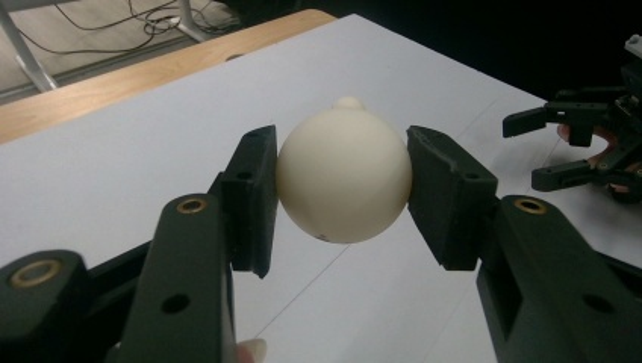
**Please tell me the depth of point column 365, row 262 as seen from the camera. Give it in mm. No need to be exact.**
262 mm

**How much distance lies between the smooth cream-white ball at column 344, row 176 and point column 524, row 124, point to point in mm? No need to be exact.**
324 mm

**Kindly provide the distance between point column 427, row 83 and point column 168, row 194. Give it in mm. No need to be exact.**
374 mm

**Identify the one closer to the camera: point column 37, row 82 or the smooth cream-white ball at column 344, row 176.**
the smooth cream-white ball at column 344, row 176

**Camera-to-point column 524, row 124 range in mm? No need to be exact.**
337 mm

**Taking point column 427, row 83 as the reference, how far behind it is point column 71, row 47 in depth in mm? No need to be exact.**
1202 mm

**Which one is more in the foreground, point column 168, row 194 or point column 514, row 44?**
point column 168, row 194

